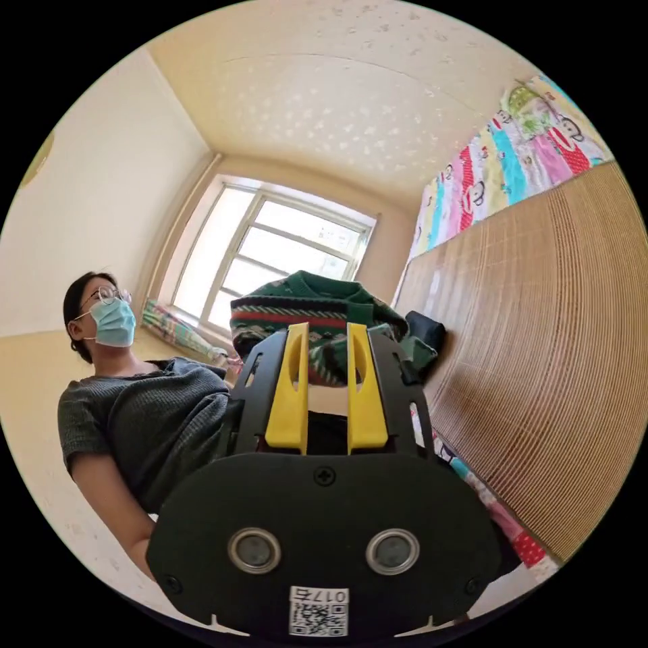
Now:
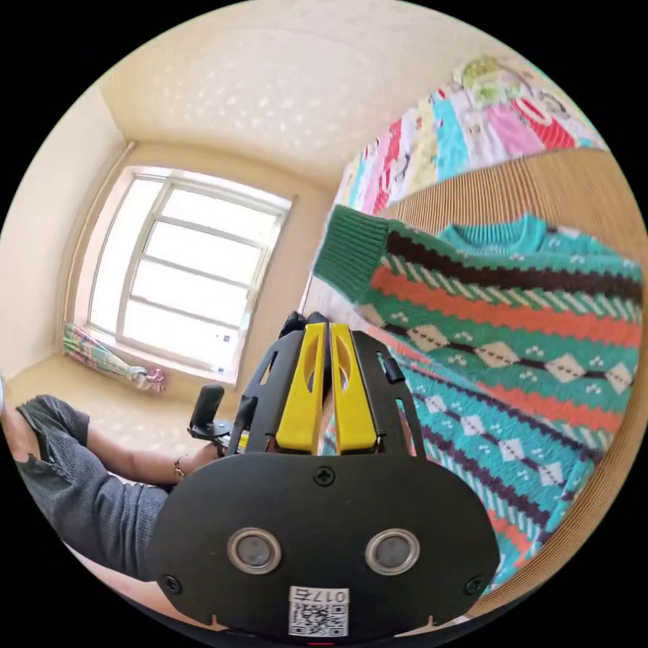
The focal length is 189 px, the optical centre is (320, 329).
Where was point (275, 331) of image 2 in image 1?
hidden
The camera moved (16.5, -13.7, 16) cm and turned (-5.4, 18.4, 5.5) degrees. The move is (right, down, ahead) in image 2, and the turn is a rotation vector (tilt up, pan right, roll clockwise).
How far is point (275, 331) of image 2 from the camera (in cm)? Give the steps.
Same point in image 1: hidden, so can't triangulate
Depth ≈ 161.5 cm
